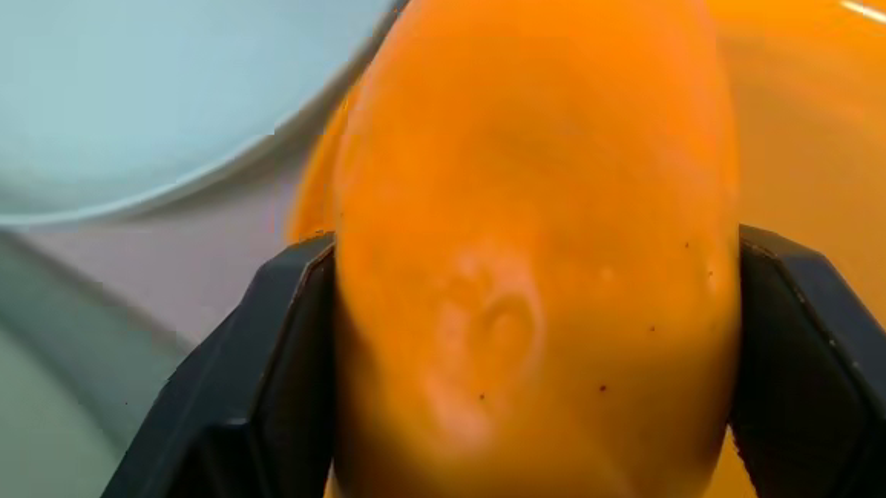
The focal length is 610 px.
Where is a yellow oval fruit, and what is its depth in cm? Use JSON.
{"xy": [537, 176], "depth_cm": 6.8}
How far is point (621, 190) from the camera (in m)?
0.068
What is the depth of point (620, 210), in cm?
6.8
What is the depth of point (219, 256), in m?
0.167
